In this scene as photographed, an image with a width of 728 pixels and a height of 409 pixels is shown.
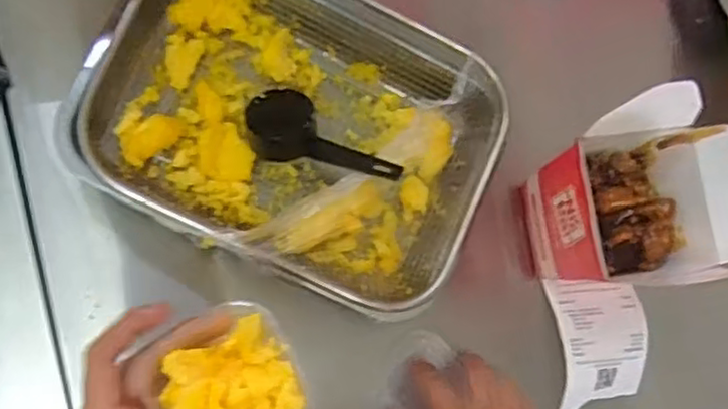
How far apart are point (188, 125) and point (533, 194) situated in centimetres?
28.6

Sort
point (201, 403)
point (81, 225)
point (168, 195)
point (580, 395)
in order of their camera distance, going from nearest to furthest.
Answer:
point (201, 403)
point (168, 195)
point (580, 395)
point (81, 225)

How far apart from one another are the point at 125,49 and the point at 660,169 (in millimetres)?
419

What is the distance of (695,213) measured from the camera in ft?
1.748

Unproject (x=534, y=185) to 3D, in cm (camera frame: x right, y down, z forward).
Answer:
(13.7, -1.4, 58.1)

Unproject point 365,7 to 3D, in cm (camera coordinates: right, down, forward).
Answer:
(-0.2, -14.7, 53.4)

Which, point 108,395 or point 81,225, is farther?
point 81,225

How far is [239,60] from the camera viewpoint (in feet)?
1.817

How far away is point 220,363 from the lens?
1.132 feet

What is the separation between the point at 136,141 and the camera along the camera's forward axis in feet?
1.621

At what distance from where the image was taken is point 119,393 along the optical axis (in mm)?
332

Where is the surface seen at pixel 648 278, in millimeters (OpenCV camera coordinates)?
(212, 57, 539)

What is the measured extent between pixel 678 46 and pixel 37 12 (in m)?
0.704

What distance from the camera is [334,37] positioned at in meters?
0.570

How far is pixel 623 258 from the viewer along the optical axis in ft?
1.802

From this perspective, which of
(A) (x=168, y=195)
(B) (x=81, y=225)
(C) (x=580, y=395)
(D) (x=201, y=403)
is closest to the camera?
(D) (x=201, y=403)

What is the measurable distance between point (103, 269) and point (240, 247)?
33.6 cm

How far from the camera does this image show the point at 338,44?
0.574m

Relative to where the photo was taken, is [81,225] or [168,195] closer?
[168,195]

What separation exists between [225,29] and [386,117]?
0.148m

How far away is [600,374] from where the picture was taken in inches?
22.82

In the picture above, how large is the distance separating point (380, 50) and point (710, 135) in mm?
247
